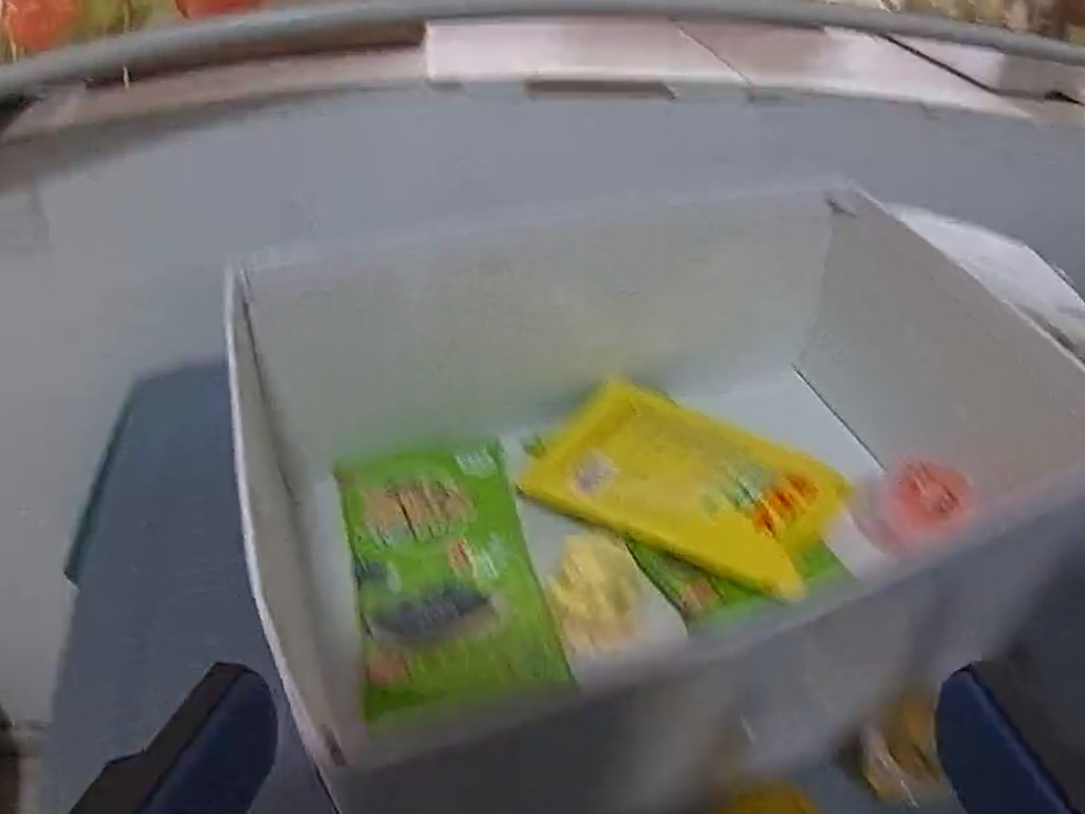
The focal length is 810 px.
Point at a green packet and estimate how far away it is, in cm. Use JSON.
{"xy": [454, 619], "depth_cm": 29.3}
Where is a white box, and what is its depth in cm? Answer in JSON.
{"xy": [738, 295], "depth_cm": 39.1}
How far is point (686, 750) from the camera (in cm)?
20.8
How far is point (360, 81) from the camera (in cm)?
42.0
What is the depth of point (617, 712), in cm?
17.2
